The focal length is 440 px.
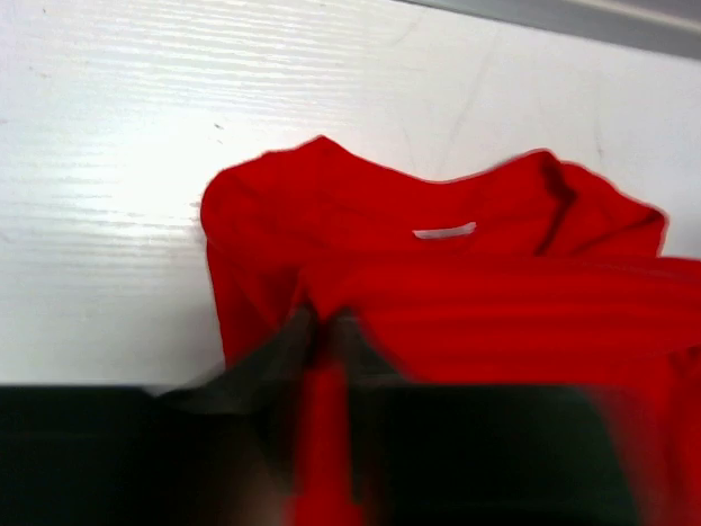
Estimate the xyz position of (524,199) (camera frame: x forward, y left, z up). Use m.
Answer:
(0.245, -0.096, 0.035)

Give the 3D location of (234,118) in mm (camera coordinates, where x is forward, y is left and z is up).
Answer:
(204, 54, 67)

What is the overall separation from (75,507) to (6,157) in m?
0.185

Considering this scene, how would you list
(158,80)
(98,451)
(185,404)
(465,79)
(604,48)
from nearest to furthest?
(98,451) < (185,404) < (158,80) < (465,79) < (604,48)

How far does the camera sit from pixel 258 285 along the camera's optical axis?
190 millimetres

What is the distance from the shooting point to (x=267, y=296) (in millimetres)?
190

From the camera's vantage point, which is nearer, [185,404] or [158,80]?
[185,404]

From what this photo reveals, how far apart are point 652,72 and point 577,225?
12.5 cm

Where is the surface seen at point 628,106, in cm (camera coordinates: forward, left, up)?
(27.8, -17.4, 9.8)

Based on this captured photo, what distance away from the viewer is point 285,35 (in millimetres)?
210

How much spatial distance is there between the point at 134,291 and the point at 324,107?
0.407 feet

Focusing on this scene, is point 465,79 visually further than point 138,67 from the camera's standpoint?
Yes

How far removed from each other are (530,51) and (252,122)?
0.543ft

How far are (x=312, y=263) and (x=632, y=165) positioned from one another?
222 mm

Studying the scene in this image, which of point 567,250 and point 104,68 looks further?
point 567,250

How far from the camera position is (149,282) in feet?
0.639

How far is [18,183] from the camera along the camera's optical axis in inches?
7.00

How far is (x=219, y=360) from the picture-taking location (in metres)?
0.094

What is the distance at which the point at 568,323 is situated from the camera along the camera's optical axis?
0.749ft

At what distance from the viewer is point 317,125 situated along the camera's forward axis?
21.6 cm

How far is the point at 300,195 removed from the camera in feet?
0.669

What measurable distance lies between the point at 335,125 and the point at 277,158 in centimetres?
3.6

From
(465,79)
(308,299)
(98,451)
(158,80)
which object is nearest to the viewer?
(98,451)
